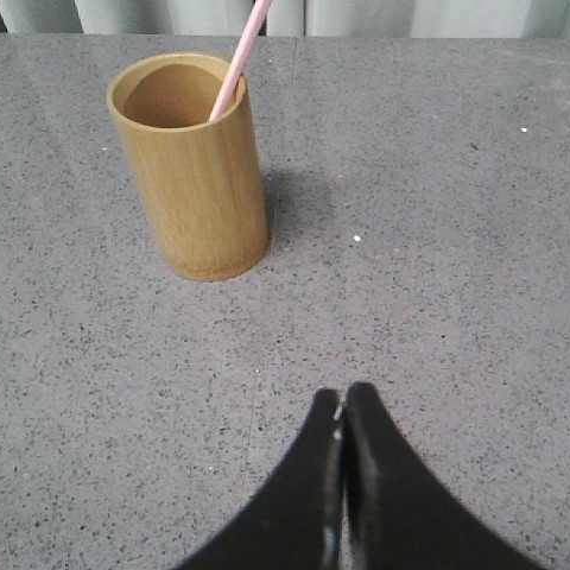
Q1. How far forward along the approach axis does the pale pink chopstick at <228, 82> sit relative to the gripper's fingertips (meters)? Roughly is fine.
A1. Approx. 0.25 m.

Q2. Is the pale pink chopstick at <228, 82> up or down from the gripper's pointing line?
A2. Up.

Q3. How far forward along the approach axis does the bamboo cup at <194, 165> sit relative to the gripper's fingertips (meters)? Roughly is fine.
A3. Approx. 0.23 m.

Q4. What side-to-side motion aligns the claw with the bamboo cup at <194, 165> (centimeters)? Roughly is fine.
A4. 9 cm left.

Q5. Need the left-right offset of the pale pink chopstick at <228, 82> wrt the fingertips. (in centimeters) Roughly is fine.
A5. 7 cm left.

